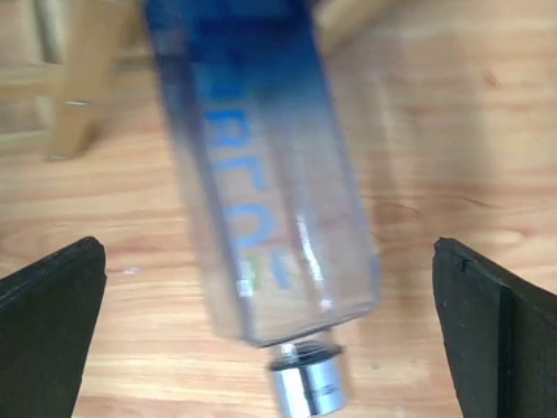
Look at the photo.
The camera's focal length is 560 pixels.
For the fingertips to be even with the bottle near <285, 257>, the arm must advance 1.6 inches.
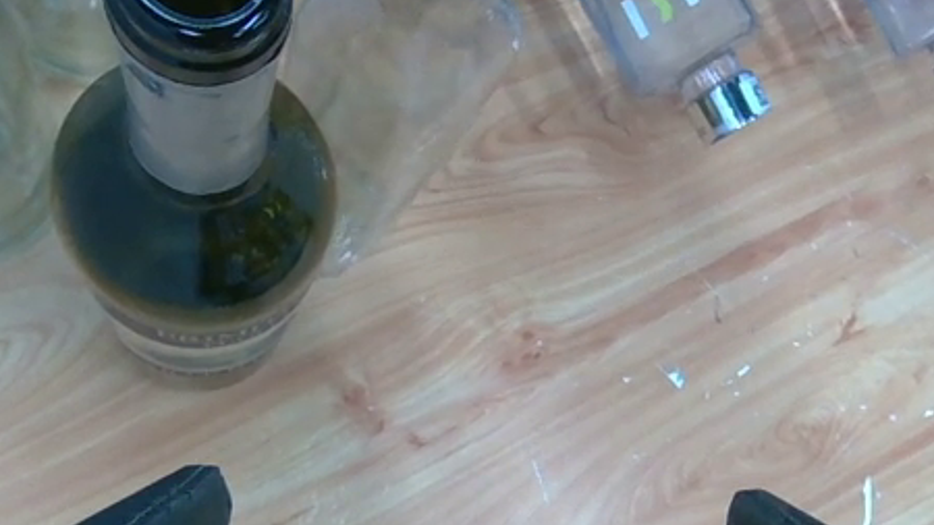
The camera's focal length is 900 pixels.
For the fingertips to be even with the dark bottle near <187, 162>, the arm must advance 2.6 inches.
